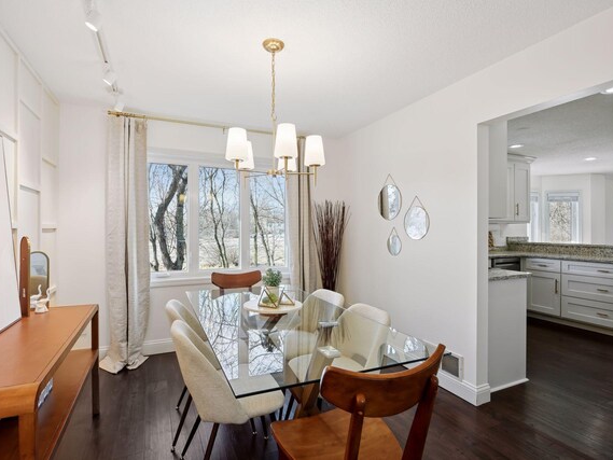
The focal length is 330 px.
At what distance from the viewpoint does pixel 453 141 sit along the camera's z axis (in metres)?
2.76

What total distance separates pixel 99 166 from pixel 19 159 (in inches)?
39.8

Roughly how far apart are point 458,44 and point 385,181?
5.14ft

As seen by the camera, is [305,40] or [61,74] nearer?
[305,40]

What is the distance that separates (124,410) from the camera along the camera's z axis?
2.38m

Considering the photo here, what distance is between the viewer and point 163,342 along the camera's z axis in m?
3.53

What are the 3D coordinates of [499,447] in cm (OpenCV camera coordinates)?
(117, 132, 205)

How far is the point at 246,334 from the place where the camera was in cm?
194

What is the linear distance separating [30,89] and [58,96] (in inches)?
22.2

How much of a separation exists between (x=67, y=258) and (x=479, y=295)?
3.63 m

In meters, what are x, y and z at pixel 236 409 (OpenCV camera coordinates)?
(-0.32, 0.82, 1.53)

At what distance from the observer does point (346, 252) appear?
427 centimetres

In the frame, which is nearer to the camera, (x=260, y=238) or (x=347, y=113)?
(x=347, y=113)

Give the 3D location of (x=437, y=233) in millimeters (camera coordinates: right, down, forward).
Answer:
(1130, 28, 2902)

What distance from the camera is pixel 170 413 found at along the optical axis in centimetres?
237

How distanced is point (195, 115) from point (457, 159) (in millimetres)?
2550

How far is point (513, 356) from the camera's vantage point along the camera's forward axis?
288 centimetres

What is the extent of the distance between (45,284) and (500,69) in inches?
139

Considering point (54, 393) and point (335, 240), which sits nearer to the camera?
point (54, 393)

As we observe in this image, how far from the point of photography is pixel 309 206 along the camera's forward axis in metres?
4.10

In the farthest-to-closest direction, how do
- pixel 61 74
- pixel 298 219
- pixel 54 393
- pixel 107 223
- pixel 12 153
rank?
pixel 298 219
pixel 107 223
pixel 61 74
pixel 12 153
pixel 54 393

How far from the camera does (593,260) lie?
4.26 metres

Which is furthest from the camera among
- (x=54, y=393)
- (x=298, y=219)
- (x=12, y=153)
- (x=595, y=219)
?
(x=595, y=219)
